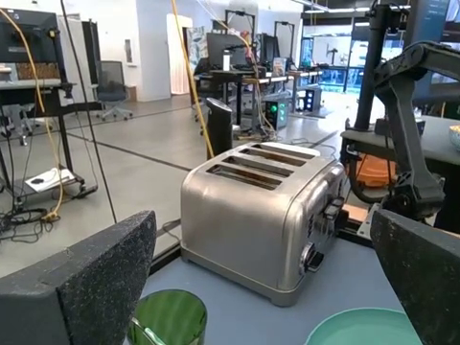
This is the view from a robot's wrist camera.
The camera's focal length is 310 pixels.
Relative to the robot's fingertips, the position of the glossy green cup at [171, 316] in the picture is lower.
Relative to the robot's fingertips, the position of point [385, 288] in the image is lower.
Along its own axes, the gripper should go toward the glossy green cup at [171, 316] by 9 centimeters to the left and 24 centimeters down.
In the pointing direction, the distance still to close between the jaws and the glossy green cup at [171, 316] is 20 centimeters.
